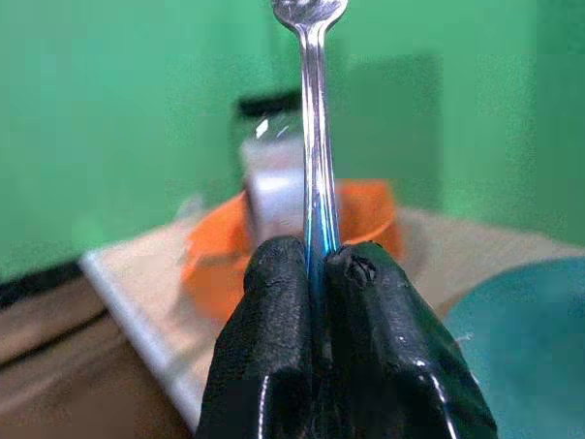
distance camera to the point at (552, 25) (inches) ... 11.8
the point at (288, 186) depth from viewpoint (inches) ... 13.9
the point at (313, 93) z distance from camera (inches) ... 4.5
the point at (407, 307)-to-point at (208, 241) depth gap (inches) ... 12.1
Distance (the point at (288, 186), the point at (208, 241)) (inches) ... 3.6
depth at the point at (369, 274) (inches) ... 2.8
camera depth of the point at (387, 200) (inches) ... 14.3
